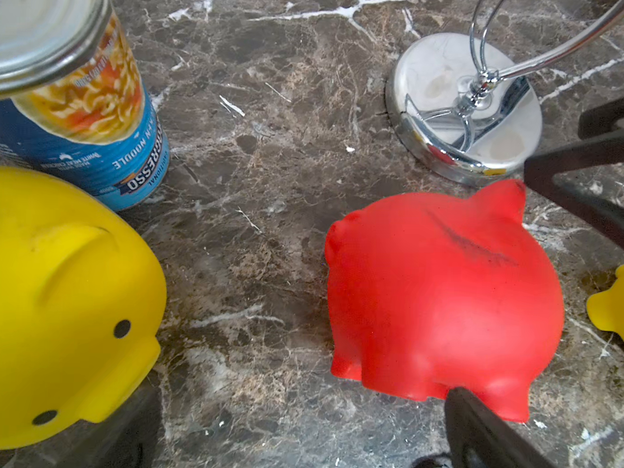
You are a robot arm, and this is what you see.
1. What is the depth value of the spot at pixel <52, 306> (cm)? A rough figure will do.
around 10 centimeters
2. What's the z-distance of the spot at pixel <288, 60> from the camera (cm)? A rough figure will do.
around 27 centimeters
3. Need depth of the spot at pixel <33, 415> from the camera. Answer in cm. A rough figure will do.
around 10 centimeters
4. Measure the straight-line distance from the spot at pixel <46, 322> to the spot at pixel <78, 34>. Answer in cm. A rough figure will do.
around 10 centimeters
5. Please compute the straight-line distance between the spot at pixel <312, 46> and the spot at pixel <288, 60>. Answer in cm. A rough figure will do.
around 3 centimeters
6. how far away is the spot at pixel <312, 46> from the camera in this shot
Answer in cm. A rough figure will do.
around 28 centimeters
